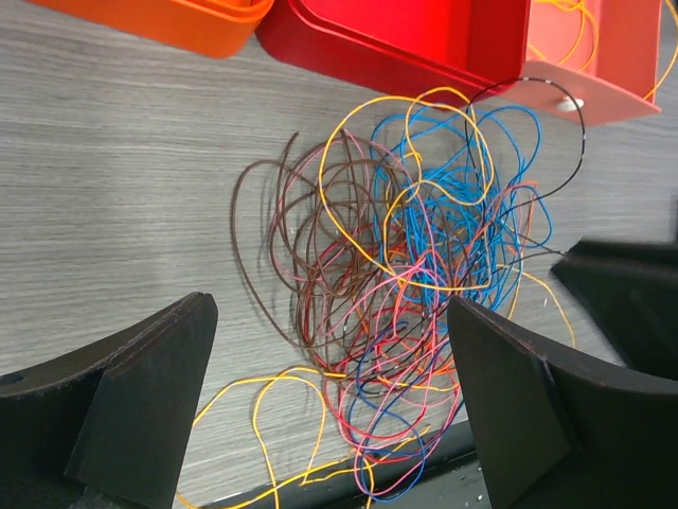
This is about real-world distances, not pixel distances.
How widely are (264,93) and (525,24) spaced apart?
197 mm

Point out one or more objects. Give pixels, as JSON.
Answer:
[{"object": "cables", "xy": [414, 245]}]

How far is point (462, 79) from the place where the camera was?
0.28 meters

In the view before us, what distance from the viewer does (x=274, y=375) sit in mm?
281

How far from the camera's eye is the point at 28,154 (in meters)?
0.21

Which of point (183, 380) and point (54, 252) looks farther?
point (54, 252)

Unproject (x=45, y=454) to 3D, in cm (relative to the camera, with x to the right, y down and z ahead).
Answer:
(-4.5, 3.0, 6.3)

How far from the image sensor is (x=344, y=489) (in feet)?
1.06

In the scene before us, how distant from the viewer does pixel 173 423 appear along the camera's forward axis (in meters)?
0.11

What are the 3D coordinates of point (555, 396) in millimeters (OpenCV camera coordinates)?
(41, 26, 78)

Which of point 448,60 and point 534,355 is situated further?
point 448,60

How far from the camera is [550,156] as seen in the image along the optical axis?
0.41 m

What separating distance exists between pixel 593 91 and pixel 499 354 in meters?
0.34

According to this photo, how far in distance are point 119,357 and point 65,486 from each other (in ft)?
0.08

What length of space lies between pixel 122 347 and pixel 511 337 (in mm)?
92

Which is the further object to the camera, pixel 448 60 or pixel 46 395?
pixel 448 60

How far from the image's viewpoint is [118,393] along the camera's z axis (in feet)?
0.28

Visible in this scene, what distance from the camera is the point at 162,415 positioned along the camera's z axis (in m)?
0.11
